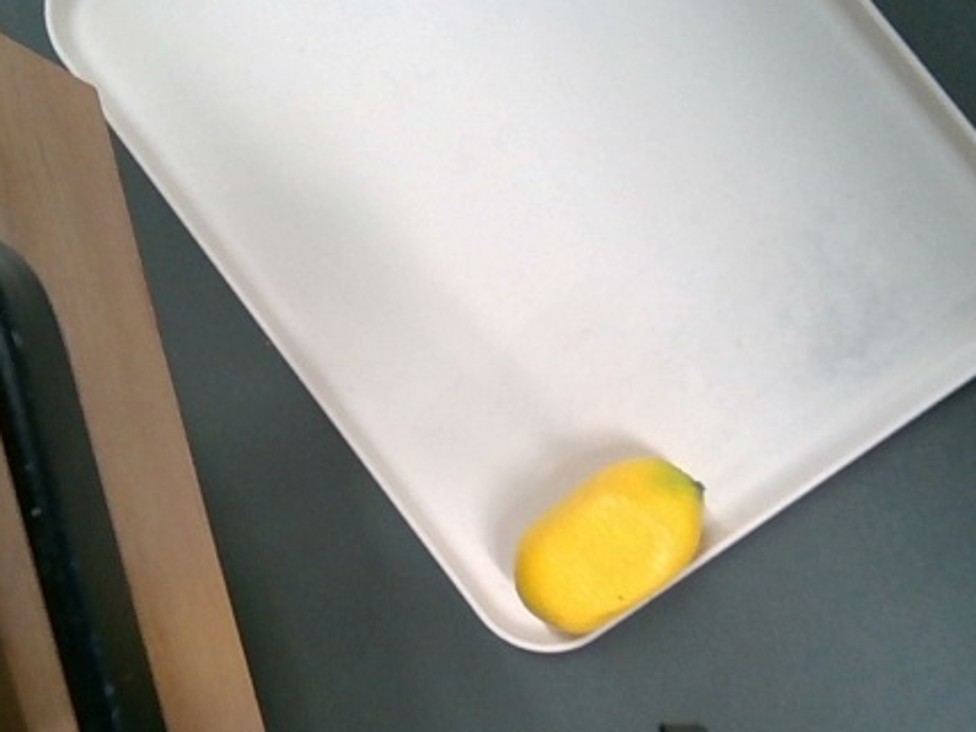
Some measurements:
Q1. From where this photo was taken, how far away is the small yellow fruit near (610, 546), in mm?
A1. 328 millimeters.

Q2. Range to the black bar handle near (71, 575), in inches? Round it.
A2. 5 inches.

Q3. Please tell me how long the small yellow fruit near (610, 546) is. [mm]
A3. 81 millimeters.

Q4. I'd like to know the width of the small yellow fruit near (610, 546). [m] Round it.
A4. 0.05 meters.

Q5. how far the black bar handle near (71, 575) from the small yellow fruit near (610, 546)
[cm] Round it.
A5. 24 centimeters.

